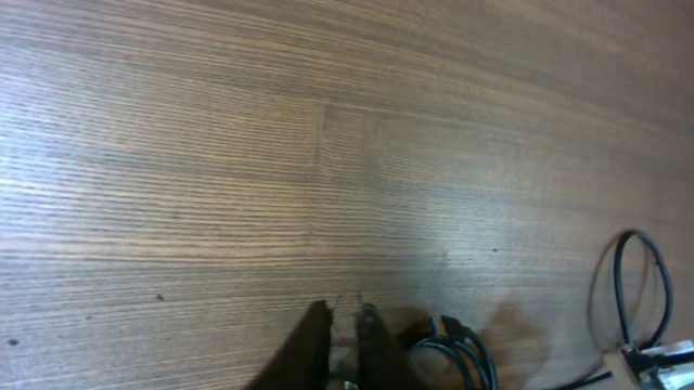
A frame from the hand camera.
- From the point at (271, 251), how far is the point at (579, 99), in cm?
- About 30.1 cm
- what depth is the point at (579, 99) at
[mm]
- About 315 mm
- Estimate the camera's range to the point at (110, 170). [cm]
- About 17.5 cm
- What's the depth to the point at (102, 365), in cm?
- About 17.5 cm
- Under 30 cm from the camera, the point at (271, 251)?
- Yes
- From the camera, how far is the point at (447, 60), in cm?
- About 25.6 cm
